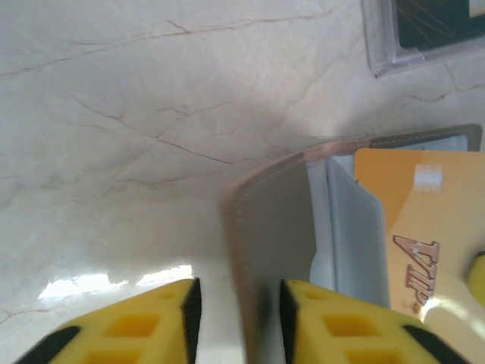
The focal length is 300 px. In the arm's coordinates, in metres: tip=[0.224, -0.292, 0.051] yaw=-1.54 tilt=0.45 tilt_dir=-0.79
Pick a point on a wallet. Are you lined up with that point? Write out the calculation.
Wallet: pixel (273, 228)
Spot straight below the gripper: (240, 295)
Error right in the picture ≈ 0.016 m
Error up in the picture ≈ 0.015 m
Picture right, in the arm's axes = (cos(yaw), sin(yaw)) = (cos(-1.54), sin(-1.54)) = (0.031, -1.000)
Picture up, in the arm's axes = (-sin(yaw), cos(yaw)) = (1.000, 0.031)
Move = error right × picture right + error up × picture up = 0.016 × (0.031, -1.000) + 0.015 × (1.000, 0.031) = (0.015, -0.016) m
Target = tip + move = (0.224, -0.292) + (0.015, -0.016) = (0.239, -0.308) m
Length of the move = √(0.015² + (-0.016)²) = 0.022 m
Lined up (within 0.02 m)? 0.022 ≥ 0.02, so no
